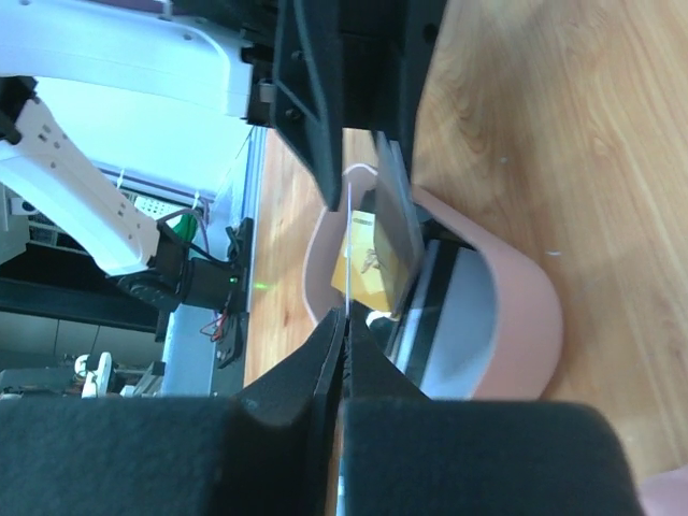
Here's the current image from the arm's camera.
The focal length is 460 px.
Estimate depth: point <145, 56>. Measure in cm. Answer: about 30.6 centimeters
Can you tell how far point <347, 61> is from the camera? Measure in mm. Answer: about 227 millimeters
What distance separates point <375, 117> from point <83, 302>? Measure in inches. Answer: about 180.5 inches
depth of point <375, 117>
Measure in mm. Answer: about 235 millimeters
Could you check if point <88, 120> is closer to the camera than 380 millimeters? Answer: no
